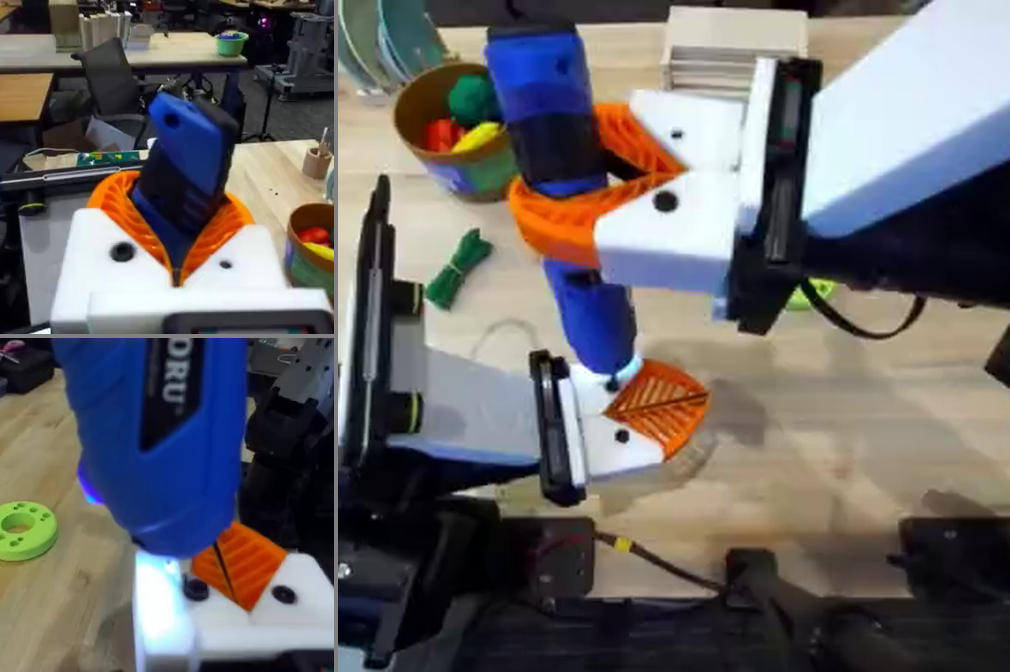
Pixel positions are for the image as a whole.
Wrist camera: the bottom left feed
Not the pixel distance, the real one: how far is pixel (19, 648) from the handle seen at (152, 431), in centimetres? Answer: ~27.2 cm
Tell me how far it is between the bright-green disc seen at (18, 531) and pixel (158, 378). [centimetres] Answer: ~36.0 cm
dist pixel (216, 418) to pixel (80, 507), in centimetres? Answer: ~38.6 cm
